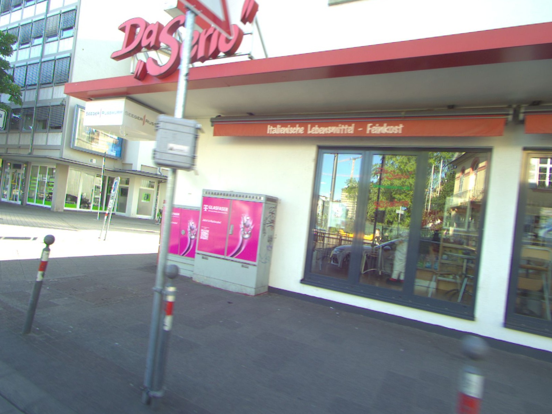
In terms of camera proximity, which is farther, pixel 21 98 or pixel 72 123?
pixel 21 98

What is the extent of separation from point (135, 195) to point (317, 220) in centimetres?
2220

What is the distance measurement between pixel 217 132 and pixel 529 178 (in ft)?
16.7

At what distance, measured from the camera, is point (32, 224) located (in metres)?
14.2

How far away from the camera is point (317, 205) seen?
6.05 m

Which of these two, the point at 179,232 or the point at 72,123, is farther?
the point at 72,123

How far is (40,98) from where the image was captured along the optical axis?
23783 millimetres

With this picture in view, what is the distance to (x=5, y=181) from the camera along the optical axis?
2532cm

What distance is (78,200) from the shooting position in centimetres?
2318

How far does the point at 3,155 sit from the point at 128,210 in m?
8.23

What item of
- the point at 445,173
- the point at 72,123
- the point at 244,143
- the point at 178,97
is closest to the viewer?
the point at 178,97

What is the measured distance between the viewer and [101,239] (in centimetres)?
1178

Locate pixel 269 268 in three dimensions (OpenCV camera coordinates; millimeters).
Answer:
(-117, 1099, 6282)

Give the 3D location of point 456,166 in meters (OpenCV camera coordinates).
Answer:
(5.86, -1.27, 11.26)

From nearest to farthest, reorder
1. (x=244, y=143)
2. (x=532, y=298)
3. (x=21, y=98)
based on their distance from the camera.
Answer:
(x=532, y=298) → (x=244, y=143) → (x=21, y=98)

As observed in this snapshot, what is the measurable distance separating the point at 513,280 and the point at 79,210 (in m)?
25.3

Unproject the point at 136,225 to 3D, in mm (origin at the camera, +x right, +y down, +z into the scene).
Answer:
(-8906, 1145, 21445)

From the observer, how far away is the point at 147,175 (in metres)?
23.9

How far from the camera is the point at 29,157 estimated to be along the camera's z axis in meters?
20.3

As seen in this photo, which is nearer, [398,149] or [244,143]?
[398,149]

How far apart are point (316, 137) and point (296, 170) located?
77 cm

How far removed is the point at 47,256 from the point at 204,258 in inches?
152

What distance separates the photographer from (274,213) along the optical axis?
6.32 meters
